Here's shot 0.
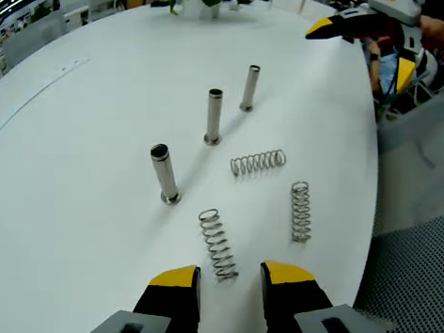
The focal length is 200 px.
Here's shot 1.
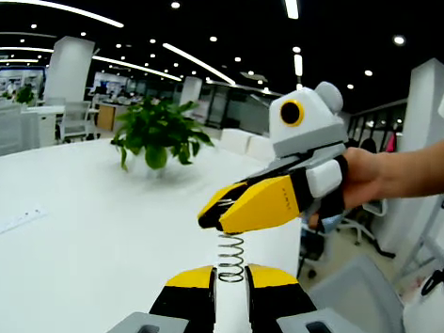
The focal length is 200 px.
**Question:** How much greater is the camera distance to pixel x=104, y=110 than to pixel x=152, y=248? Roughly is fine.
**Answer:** Depth difference is 347 cm.

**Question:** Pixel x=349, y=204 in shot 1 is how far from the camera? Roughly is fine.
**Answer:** 19 cm or so.

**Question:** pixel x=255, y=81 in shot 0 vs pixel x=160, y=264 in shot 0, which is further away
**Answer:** The more distant is pixel x=255, y=81 in shot 0.

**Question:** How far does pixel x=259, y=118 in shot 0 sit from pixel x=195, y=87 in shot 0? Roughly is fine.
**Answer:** That's roughly 10 cm.

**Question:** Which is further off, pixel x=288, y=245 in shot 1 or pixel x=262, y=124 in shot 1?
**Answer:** Pixel x=262, y=124 in shot 1 is the more distant one.

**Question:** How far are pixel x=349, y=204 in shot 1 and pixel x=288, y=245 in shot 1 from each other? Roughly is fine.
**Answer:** 35 cm

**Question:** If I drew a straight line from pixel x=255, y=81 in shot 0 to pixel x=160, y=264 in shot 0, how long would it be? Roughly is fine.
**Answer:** approx 20 cm

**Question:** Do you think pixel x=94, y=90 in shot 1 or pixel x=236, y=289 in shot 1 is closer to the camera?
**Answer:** I'd say pixel x=236, y=289 in shot 1.

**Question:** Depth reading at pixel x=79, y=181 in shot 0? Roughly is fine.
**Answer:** Roughly 16 cm.

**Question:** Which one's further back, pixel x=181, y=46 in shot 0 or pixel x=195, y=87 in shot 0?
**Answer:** The more distant is pixel x=181, y=46 in shot 0.

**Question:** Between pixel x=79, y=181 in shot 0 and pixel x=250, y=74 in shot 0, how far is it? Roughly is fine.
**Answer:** Around 21 cm, point to point.

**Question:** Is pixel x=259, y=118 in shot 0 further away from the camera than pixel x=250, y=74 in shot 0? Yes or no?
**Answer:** Yes

